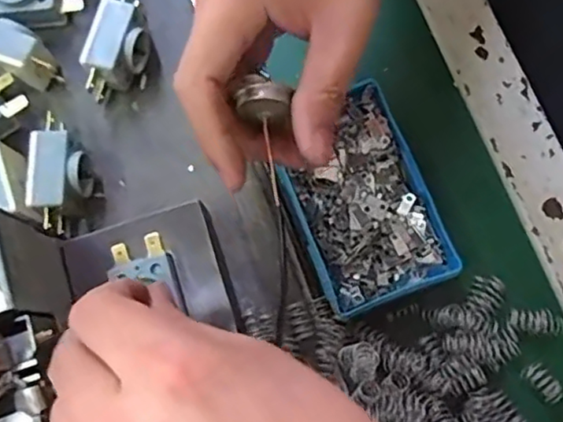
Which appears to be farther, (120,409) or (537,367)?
(537,367)

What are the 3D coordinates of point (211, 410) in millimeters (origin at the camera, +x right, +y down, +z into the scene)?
(-20, 57, 175)

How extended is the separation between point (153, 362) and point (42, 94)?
0.200m

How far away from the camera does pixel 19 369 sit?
0.223 metres

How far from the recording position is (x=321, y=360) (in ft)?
0.918

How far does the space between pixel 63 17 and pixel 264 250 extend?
16.4 centimetres

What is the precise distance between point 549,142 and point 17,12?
295 millimetres

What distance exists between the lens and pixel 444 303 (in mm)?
318

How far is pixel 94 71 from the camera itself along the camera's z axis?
30.3 cm

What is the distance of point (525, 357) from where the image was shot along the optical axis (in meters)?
0.311

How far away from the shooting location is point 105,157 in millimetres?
317

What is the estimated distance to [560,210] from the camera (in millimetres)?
329

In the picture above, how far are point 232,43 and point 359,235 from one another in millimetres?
138

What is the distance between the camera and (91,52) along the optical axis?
301 millimetres

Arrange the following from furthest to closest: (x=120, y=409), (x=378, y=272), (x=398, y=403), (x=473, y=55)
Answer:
(x=473, y=55)
(x=378, y=272)
(x=398, y=403)
(x=120, y=409)

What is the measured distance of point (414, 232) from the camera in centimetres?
32.1

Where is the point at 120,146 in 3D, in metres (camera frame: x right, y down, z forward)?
(-0.083, -0.034, 0.319)

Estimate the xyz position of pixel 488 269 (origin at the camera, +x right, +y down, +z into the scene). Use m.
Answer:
(0.112, 0.032, 0.323)

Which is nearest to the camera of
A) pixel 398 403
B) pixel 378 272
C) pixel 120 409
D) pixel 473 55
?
pixel 120 409

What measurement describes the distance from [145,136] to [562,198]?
9.07 inches

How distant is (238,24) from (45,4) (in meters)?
0.147

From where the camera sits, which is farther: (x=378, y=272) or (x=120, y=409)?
(x=378, y=272)
